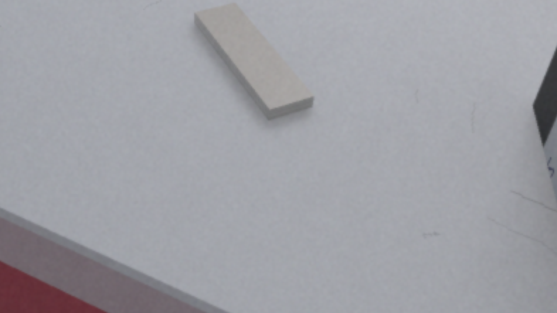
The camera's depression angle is 45°.
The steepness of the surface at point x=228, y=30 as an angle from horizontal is 0°.
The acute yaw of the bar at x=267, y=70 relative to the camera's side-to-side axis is 61°.
